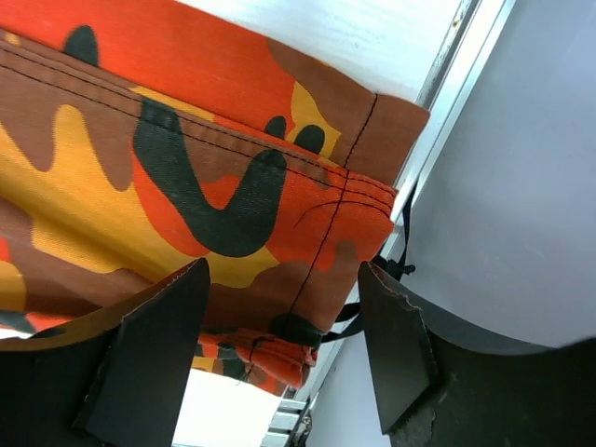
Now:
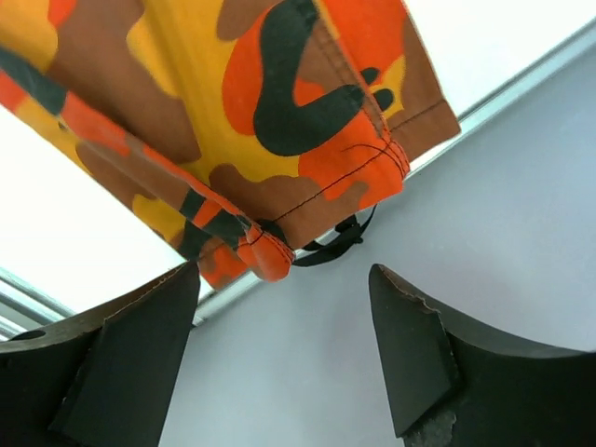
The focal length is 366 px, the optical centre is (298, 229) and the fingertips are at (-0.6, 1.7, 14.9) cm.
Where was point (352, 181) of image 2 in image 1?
[333, 244]
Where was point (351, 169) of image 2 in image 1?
[322, 234]
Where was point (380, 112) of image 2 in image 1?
[314, 156]
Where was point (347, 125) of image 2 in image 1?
[282, 197]
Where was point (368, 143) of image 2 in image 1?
[316, 203]
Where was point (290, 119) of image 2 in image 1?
[224, 225]
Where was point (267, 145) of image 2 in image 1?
[229, 253]
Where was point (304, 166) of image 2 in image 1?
[277, 252]
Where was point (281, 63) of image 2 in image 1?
[177, 182]
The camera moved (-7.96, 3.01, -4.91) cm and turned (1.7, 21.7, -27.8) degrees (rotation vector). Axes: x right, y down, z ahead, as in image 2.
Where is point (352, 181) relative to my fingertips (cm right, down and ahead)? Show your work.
Match in image 1: (333, 244)
Lens distortion: small
With the camera's turn undone = (333, 244) rotated by (-1.7, -21.7, 27.8) degrees = (182, 236)
Shift in x = 182 - 352 = -170 px
Pixels from centre = 182 - 298 = -116 px
Depth = (focal length * move right - pixels from centre * move ahead) / shift = (366 * (-7.96) - (-116) * (-4.91)) / (-170) = (-2913.36 - 569.56) / (-170) = -3482.92 / (-170) = 20.5 cm
Right of the camera = (x - centre x) * depth / focal length = (352 - 298) * 20.5 / 366 = 3.0 cm
Down from the camera = (y - centre y) * depth / focal length = (181 - 229) * 20.5 / 366 = -2.7 cm
Offset = (right, down, depth) - fingertips = (3.0, -2.7, 20.5) - (-0.6, 1.7, 14.9) = (3.6, -4.4, 5.6) cm
Between the fingers? no
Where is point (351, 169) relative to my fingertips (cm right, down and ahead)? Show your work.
Match in image 1: (322, 234)
Lens distortion: small
With the camera's turn undone = (322, 234) rotated by (-1.7, -21.7, 27.8) degrees = (177, 222)
Shift in x = 177 - 351 = -174 px
Pixels from centre = 177 - 298 = -121 px
Depth = (focal length * move right - pixels from centre * move ahead) / shift = (366 * (-7.96) - (-121) * (-4.91)) / (-174) = (-2913.36 - 594.11) / (-174) = -3507.47 / (-174) = 20.2 cm
Right of the camera = (x - centre x) * depth / focal length = (351 - 298) * 20.2 / 366 = 2.9 cm
Down from the camera = (y - centre y) * depth / focal length = (169 - 229) * 20.2 / 366 = -3.3 cm
Offset = (right, down, depth) - fingertips = (2.9, -3.3, 20.2) - (-0.6, 1.7, 14.9) = (3.5, -5.0, 5.3) cm
Between the fingers? no
